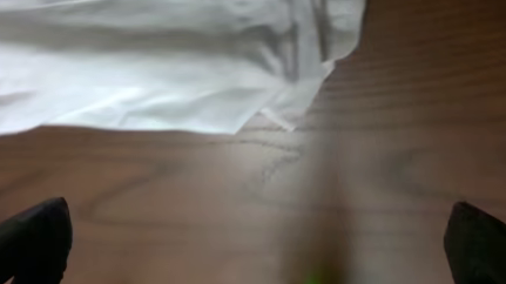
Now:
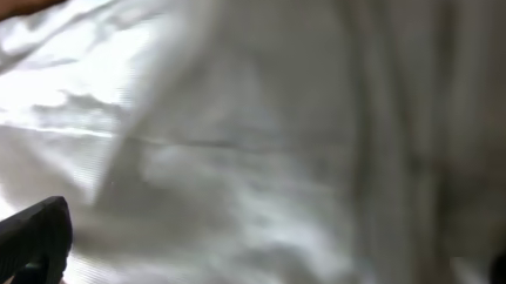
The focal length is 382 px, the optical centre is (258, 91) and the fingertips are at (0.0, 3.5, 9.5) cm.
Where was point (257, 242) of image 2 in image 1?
[243, 28]
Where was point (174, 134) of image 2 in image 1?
out of view
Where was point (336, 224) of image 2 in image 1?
[281, 12]
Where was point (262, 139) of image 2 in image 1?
out of view
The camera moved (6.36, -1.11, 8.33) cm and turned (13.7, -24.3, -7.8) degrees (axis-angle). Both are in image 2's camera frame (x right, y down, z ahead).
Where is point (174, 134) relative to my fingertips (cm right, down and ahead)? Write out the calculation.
Same point in image 1: out of view, so can't triangulate
Depth ≈ 9.4 cm
Right of the camera = (x - centre x) × depth / focal length = (174 - 258) × 9.4 / 382 = -2.1 cm
Down from the camera = (y - centre y) × depth / focal length = (134 - 91) × 9.4 / 382 = 1.1 cm
Offset = (right, down, depth) - fingertips = (-2.1, 1.1, 9.4) - (0.0, 3.5, 9.5) = (-2.1, -2.4, -0.1) cm
Between the fingers? no
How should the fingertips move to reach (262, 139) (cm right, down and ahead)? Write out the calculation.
Same point in image 1: out of view, so can't triangulate
Depth ≈ 8.3 cm
Right of the camera = (x - centre x) × depth / focal length = (262 - 258) × 8.3 / 382 = 0.1 cm
Down from the camera = (y - centre y) × depth / focal length = (139 - 91) × 8.3 / 382 = 1.0 cm
Offset = (right, down, depth) - fingertips = (0.1, 1.0, 8.3) - (0.0, 3.5, 9.5) = (0.1, -2.5, -1.2) cm
Between the fingers? no
